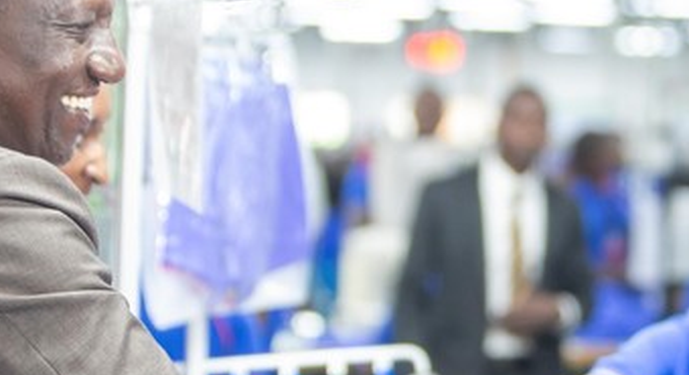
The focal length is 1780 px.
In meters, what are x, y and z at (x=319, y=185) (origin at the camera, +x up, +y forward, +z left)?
(0.01, 11.74, 0.16)

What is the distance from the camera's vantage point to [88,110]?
2.16 meters

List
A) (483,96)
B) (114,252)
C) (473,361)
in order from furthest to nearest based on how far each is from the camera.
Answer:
(483,96)
(473,361)
(114,252)

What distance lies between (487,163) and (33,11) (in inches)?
210

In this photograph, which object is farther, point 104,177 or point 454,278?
point 454,278

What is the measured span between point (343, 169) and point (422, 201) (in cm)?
632

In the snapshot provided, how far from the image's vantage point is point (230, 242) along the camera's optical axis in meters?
3.31

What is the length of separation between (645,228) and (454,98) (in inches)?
533

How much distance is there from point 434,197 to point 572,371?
116cm

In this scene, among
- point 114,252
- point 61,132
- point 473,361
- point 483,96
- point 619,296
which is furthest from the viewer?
point 483,96

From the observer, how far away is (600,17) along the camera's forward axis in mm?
25202

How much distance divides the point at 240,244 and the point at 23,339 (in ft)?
5.00

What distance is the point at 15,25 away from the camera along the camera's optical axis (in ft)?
6.66

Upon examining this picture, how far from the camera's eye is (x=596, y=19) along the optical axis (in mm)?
25392

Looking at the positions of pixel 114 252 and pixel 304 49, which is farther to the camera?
pixel 304 49

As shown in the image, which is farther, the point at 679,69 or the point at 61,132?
the point at 679,69

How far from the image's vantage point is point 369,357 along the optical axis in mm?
3789

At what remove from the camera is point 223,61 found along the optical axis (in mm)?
3356

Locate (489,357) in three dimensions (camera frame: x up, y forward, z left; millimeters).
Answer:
(-662, 6876, -562)

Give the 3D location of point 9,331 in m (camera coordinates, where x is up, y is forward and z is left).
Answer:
(-0.15, 1.83, 0.34)

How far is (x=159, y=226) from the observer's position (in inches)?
124

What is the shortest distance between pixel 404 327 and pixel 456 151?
352 cm

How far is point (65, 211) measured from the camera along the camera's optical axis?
1907 millimetres
